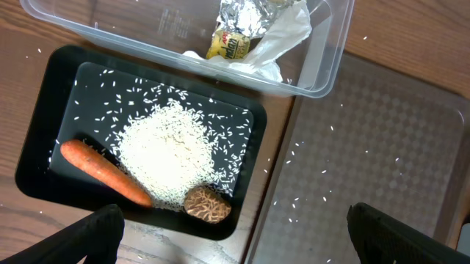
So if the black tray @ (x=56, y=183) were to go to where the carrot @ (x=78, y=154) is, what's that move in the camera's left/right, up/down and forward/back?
Right by 1.8 in; up by 1.6 in; back by 0.8 in.
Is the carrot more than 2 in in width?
No.
